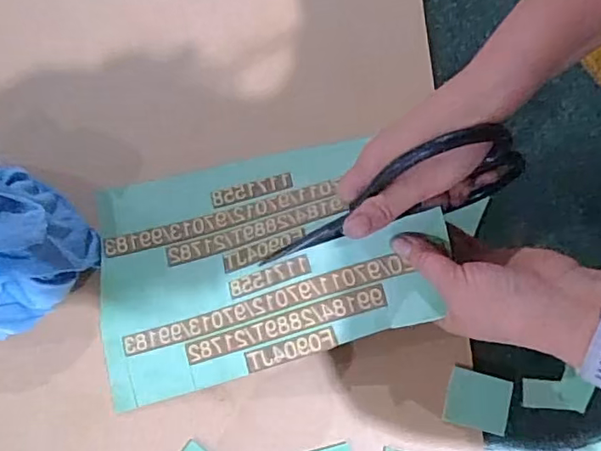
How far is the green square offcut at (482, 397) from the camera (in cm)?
42.1
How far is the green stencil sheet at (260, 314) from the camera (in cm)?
41.8
